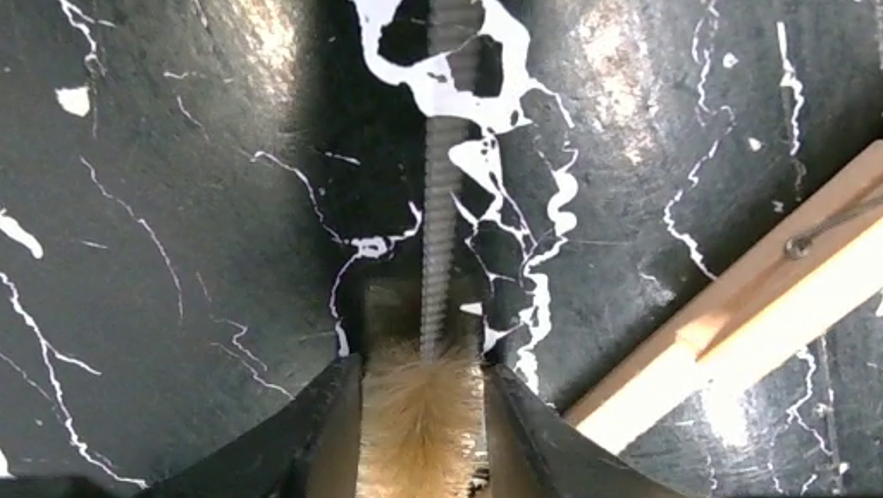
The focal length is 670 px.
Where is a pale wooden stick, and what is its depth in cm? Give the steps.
Pixel: (771, 304)
Endpoints: (769, 231), (842, 316)
Size in the image = √((842 − 769)² + (316 − 231)²) = 112 px
Actual size ≈ 2.0 cm
Depth = focal length × actual size ÷ size in the image = 670 × 2.0 ÷ 112 = 12.0 cm
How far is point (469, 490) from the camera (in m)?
0.16
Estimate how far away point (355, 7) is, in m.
0.11
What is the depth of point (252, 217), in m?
0.13
